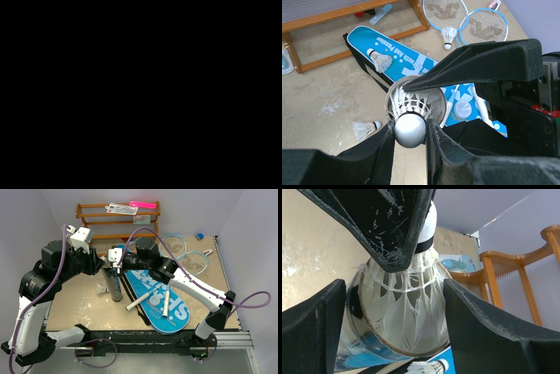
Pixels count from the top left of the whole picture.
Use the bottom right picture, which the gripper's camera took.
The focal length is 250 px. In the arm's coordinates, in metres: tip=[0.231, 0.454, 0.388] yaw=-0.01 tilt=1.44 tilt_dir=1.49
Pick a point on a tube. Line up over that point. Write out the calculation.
Tube: pixel (364, 345)
Where the gripper would land: (394, 282)
Error right in the image ≈ -0.008 m
Error up in the image ≈ -0.034 m
Image right, in the arm's axes = (cos(yaw), sin(yaw)) = (cos(-0.01), sin(-0.01)) = (1.000, -0.010)
Image up, in the arm's axes = (-sin(yaw), cos(yaw)) = (0.010, 1.000)
Move = error right × image right + error up × image up = -0.008 × (1.000, -0.010) + (-0.034) × (0.010, 1.000) = (-0.008, -0.034) m
New position = tip + move = (0.231, 0.454) + (-0.008, -0.034) = (0.223, 0.420) m
Length of the move = √((-0.008)² + (-0.034)²) = 0.035 m
Lined up before moving (within 0.02 m)? 0.035 ≥ 0.02, so no
